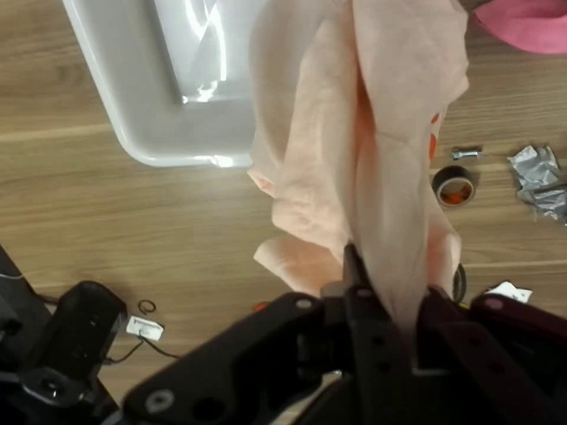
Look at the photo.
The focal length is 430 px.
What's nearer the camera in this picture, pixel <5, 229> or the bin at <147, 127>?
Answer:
the bin at <147, 127>
